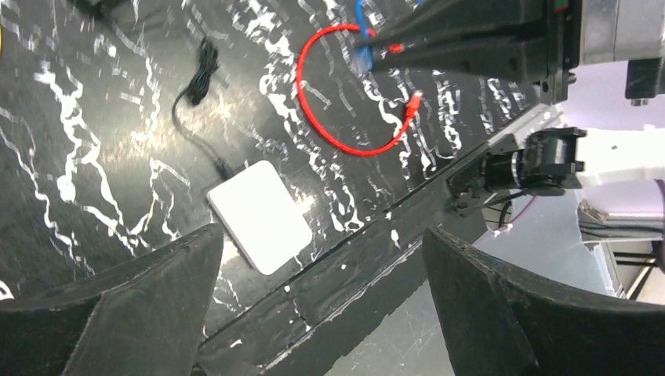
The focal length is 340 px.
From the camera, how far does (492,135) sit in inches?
23.28

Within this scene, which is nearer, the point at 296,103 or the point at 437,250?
the point at 437,250

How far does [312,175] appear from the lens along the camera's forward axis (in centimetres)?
40.5

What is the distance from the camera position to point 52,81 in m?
0.284

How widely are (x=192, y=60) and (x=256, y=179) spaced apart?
0.138 meters

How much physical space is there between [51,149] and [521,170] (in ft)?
1.816

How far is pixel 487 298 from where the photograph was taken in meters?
0.090

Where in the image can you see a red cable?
[298,78]

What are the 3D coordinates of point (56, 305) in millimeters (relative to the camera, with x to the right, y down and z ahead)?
(-48, 20, 59)

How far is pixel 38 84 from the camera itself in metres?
0.279

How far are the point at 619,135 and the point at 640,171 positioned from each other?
0.154ft

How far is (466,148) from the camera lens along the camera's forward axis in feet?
1.818

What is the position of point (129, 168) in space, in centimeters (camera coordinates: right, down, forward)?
(-18.1, -2.1, 30.9)

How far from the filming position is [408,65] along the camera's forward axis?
0.727 feet

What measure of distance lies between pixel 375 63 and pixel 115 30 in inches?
9.76

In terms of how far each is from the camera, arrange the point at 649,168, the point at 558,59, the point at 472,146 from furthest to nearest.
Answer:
the point at 472,146, the point at 649,168, the point at 558,59

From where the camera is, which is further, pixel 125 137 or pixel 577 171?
pixel 577 171

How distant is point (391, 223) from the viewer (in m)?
0.467
